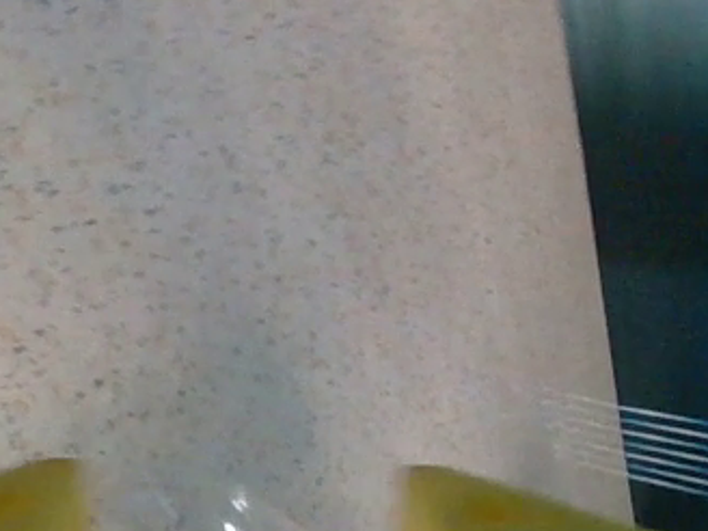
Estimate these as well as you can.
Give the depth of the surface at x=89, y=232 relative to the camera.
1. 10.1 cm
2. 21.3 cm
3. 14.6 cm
2.
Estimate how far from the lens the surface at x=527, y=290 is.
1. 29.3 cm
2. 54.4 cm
2.
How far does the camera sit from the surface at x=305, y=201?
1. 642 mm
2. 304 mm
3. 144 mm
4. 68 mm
2.
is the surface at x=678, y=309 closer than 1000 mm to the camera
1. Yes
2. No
1.
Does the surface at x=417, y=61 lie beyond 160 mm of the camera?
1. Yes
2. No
1.
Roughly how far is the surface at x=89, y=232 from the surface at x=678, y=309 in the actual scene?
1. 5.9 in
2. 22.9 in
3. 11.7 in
2.
